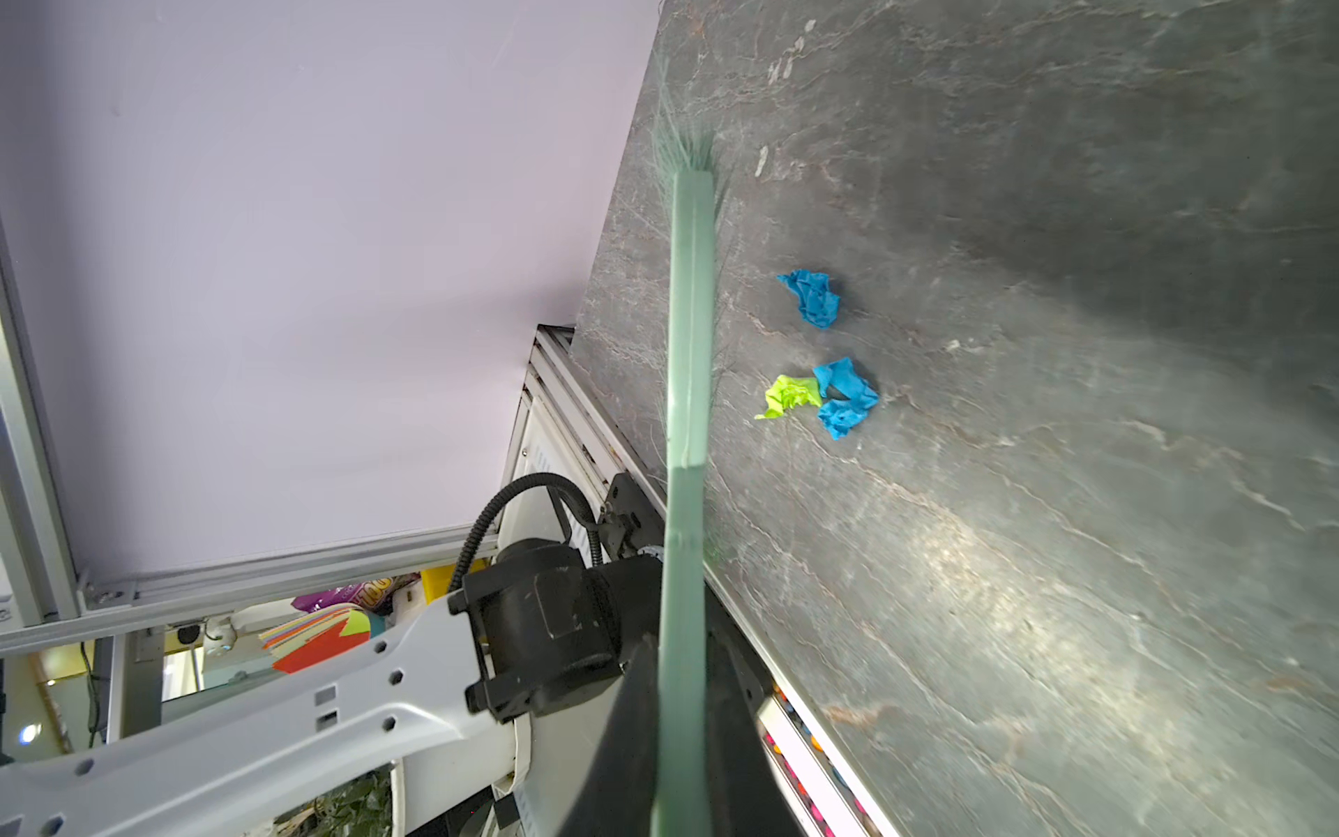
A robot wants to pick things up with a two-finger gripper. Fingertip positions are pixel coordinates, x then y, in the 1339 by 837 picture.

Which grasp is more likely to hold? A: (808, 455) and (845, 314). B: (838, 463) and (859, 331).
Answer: B

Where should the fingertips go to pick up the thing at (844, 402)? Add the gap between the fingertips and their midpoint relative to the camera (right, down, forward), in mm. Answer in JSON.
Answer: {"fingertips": [[770, 363], [871, 458]], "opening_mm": 81, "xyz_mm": [78, 1, 262]}

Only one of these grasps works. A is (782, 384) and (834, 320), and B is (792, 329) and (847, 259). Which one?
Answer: B

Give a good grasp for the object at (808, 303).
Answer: [[789, 322], [847, 259]]

